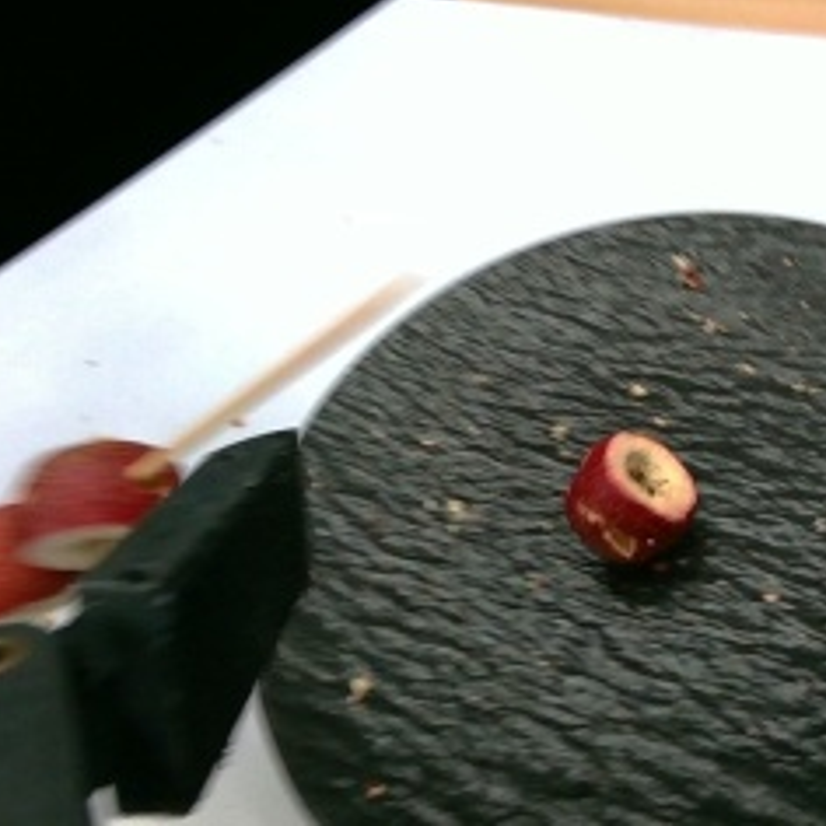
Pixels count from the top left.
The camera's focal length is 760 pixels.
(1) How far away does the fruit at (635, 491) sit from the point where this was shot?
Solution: 17.9 centimeters.
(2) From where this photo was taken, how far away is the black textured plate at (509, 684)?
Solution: 17.9 centimeters.
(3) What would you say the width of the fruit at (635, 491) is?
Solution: 3.1 centimeters.
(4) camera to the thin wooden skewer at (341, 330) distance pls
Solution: 30.3 centimeters.
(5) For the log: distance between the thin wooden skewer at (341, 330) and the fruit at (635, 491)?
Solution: 16.5 centimeters.
